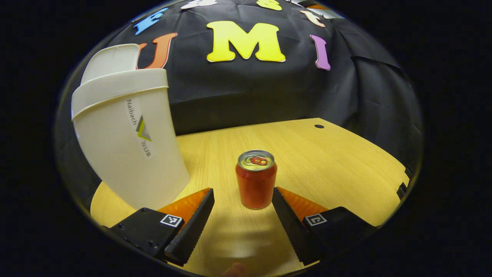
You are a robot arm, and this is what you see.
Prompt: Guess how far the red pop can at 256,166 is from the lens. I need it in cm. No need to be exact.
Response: 17 centimeters.

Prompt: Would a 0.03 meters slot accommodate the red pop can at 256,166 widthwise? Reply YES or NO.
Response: NO.

